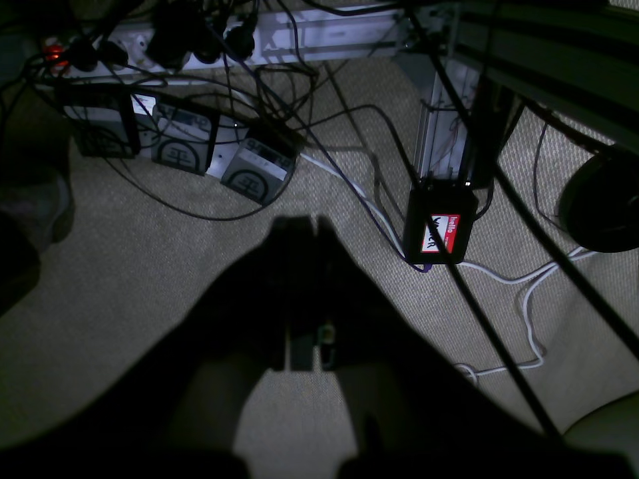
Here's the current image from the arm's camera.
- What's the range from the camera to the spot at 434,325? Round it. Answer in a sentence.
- It's roughly 86cm from the lens.
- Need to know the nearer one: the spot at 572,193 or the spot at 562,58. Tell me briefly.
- Going with the spot at 562,58.
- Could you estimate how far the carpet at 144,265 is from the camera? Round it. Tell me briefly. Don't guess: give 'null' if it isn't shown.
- Roughly 75cm from the viewpoint.
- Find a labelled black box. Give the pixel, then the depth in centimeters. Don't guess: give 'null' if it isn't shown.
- 443,227, 61cm
